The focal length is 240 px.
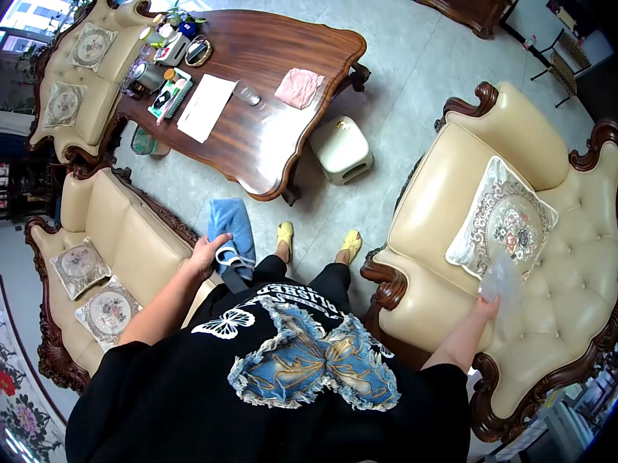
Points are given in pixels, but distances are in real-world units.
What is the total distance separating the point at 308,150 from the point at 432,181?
0.681 metres

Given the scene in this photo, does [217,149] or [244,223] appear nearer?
[244,223]

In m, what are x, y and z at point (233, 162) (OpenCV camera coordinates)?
(-0.305, -0.281, 0.906)

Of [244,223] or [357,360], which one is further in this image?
[244,223]

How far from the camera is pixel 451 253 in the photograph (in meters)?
0.765

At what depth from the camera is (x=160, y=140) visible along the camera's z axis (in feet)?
3.391

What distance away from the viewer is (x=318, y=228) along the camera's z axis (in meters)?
1.401

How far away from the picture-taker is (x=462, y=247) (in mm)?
741

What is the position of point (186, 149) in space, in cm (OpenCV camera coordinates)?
(-58.5, -39.7, 98.4)

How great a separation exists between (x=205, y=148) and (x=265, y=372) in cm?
101.4

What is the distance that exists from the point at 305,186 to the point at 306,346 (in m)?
1.163

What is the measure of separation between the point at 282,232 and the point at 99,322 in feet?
4.150

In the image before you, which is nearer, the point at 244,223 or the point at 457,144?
the point at 244,223

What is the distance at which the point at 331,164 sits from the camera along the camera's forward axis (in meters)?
1.033

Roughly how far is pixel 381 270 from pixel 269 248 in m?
0.751

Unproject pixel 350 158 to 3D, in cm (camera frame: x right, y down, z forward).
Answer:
(18.8, -32.4, 101.1)

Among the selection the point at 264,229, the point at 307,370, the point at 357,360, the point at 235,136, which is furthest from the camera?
the point at 264,229

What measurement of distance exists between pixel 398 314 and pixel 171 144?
4.154 ft

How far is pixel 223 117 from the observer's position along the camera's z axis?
2.982ft

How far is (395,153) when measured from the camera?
4.098ft

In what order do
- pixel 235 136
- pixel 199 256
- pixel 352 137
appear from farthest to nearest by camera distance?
pixel 352 137, pixel 235 136, pixel 199 256

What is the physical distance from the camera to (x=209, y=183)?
4.969 feet

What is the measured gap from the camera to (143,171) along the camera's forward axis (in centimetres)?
164.1
